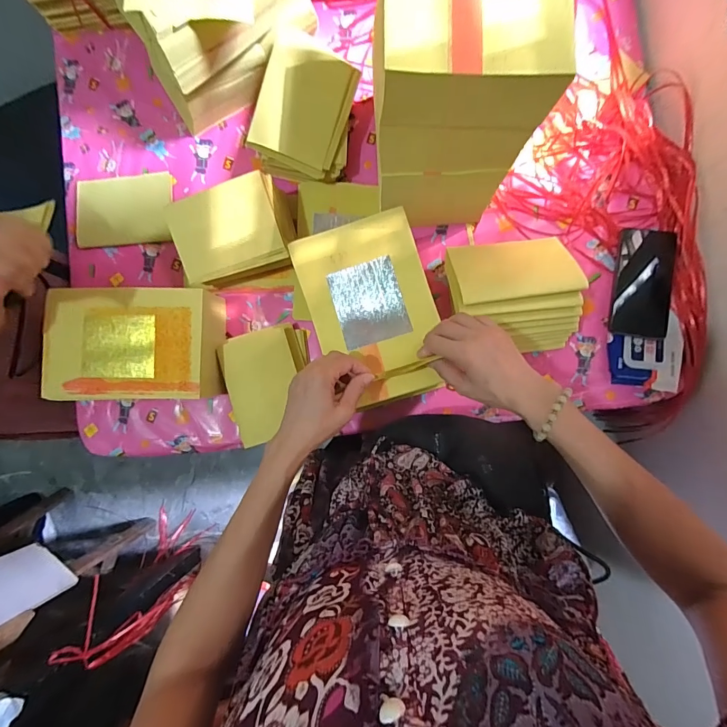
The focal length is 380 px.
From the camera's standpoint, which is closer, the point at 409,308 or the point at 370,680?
the point at 370,680

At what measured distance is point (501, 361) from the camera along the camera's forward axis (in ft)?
1.312

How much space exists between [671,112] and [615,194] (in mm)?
136

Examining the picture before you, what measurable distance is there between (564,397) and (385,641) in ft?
0.904

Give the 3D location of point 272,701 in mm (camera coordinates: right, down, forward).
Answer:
(-47, 173, 195)

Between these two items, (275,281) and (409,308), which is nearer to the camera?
(409,308)

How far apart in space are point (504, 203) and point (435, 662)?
61.4 centimetres

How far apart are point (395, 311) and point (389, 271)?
0.053 meters

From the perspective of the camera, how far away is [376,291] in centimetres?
50.6

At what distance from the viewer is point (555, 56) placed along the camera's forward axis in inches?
12.59

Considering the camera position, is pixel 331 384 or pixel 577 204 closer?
pixel 331 384

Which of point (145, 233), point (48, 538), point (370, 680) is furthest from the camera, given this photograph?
point (48, 538)

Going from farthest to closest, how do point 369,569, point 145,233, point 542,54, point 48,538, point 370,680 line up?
1. point 48,538
2. point 145,233
3. point 542,54
4. point 369,569
5. point 370,680

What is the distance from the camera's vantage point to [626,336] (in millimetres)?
577

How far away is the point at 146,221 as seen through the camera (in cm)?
65.2

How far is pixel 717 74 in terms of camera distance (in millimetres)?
511

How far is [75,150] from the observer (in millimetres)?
653

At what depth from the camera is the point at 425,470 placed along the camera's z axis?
1.427 ft

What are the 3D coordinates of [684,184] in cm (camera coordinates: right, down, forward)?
(46.9, -26.1, 55.9)

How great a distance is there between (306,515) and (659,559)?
0.358 metres

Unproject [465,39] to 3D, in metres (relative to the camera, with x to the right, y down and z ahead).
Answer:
(0.086, -0.274, 0.324)

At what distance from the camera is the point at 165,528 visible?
1.373 meters

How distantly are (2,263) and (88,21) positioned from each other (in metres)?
0.543
